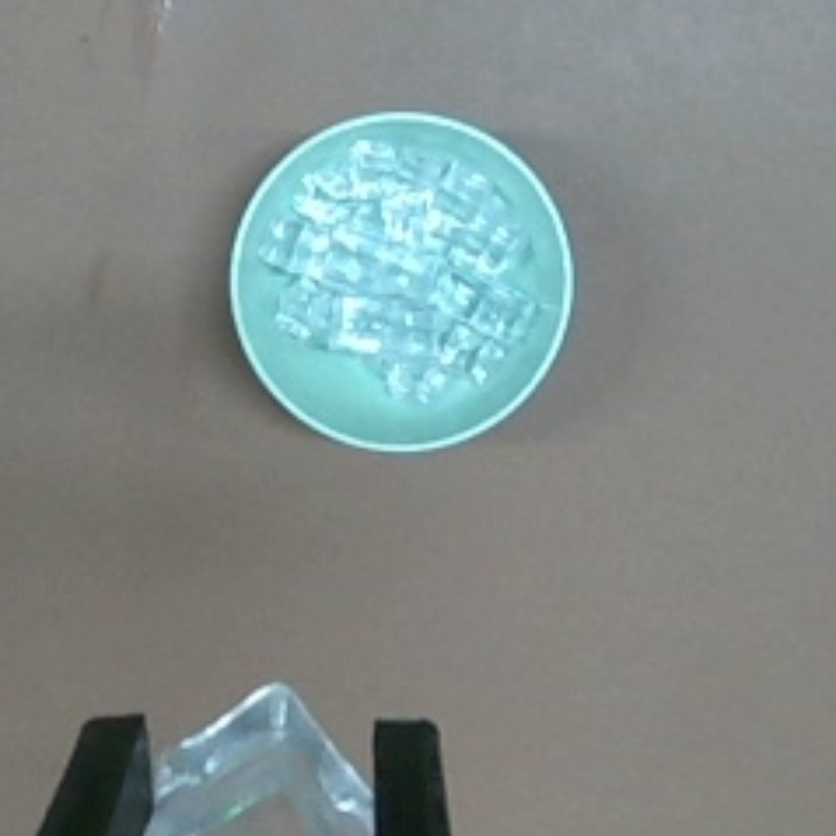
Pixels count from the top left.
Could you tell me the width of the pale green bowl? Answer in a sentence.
In reality, the pale green bowl is 13.7 centimetres wide.
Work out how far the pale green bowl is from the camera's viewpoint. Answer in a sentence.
In camera coordinates, the pale green bowl has a depth of 56.6 centimetres.
